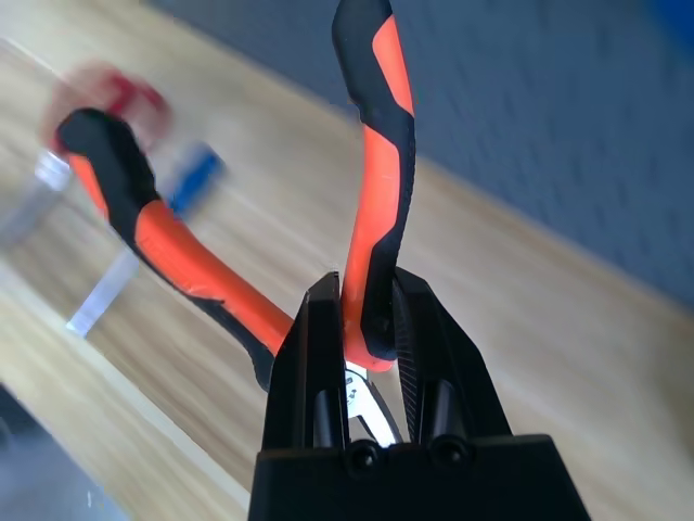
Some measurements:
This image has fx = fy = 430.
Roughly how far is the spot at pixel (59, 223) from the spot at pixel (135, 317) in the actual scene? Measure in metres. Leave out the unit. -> 0.10
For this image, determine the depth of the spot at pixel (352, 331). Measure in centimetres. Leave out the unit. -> 13
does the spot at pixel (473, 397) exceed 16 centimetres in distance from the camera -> nope
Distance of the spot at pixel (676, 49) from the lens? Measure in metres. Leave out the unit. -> 0.17
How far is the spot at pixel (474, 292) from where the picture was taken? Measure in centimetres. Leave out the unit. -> 27
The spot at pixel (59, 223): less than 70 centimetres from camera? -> yep
